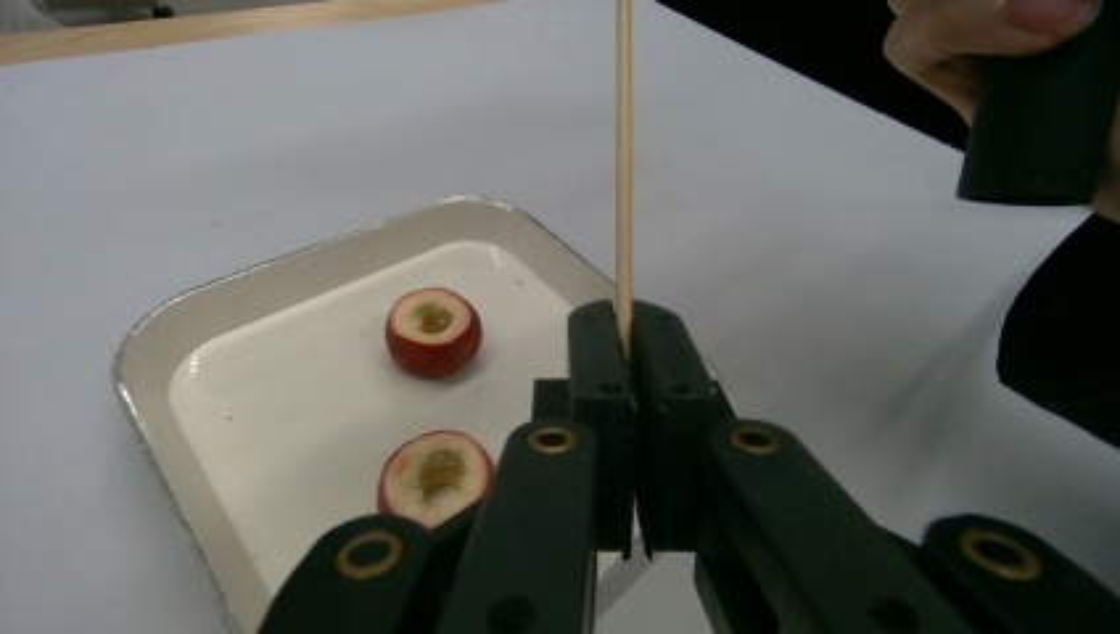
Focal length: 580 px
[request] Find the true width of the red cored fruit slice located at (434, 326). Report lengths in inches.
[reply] 1.2 in.
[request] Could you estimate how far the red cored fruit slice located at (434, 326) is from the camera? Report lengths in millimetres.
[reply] 194 mm.
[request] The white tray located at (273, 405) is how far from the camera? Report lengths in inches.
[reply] 7.1 in.
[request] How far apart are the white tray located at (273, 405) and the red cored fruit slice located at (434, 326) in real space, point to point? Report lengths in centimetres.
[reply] 5.6 cm.
